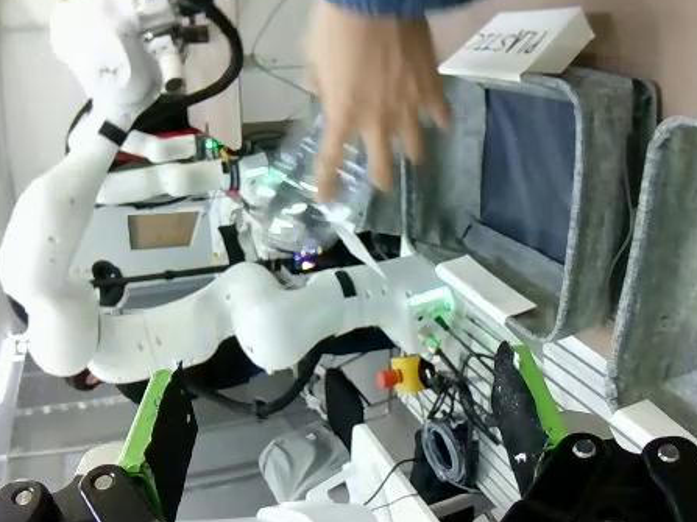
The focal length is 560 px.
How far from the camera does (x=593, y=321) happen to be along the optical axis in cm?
46.4

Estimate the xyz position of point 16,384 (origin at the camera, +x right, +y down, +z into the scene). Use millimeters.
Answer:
(-2686, 1034, 4025)

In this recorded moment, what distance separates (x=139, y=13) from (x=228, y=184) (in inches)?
55.26

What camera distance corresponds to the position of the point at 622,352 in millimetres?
380

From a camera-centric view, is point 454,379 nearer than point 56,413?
Yes

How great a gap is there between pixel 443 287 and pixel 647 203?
66.8 centimetres

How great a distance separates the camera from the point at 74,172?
2.300 feet

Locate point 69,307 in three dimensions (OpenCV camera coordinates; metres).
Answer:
(-0.384, 0.068, 0.722)

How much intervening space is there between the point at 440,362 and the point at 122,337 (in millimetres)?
577

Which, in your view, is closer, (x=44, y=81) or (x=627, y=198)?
(x=627, y=198)

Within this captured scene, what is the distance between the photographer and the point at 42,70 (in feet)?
15.295

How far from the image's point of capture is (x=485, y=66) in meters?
0.476

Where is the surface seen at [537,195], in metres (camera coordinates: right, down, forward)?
(0.198, -0.067, 0.572)

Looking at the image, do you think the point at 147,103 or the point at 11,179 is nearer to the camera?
the point at 147,103

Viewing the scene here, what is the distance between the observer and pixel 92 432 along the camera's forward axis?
3798mm

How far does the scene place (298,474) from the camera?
255.5cm

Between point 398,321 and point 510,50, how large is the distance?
2.079ft

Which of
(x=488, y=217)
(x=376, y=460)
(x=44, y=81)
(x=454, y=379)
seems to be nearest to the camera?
(x=488, y=217)

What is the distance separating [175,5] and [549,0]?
46.7cm

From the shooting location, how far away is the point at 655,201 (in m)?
0.342

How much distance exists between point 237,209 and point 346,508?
4.786 feet

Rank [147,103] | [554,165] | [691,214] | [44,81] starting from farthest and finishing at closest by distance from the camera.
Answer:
1. [44,81]
2. [147,103]
3. [554,165]
4. [691,214]

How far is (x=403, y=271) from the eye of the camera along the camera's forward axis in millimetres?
1003
